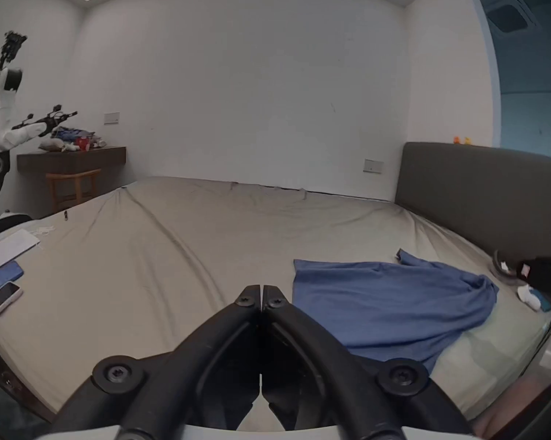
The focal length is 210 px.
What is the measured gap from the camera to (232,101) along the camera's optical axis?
128.3 centimetres

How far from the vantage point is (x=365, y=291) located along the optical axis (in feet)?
1.576

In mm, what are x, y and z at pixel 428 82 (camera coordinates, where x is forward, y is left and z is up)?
(1038, -1164, 966)

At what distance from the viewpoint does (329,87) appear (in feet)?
4.174

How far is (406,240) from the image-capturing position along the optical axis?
0.795m

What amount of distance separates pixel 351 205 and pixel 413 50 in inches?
57.75

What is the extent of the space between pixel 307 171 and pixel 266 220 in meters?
0.764

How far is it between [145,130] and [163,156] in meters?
0.275

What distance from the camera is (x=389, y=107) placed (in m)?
1.323

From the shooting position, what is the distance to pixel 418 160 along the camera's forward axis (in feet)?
4.045

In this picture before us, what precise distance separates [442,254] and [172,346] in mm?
940

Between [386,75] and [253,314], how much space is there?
185.4cm

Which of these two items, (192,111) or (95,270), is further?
(192,111)

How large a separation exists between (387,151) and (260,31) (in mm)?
1347

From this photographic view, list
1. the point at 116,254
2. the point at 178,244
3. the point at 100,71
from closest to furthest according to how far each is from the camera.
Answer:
the point at 116,254 < the point at 178,244 < the point at 100,71

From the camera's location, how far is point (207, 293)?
0.416m

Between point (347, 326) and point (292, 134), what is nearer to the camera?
point (347, 326)

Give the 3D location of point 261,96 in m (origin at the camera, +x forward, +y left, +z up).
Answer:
(1.284, 0.089, 0.860)

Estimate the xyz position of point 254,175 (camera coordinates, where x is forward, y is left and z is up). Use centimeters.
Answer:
(148.2, 15.1, 32.3)

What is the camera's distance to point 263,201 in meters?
1.137

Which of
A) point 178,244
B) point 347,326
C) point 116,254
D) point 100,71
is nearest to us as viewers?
point 347,326

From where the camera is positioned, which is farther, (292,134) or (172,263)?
(292,134)

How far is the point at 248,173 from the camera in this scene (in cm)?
147.5
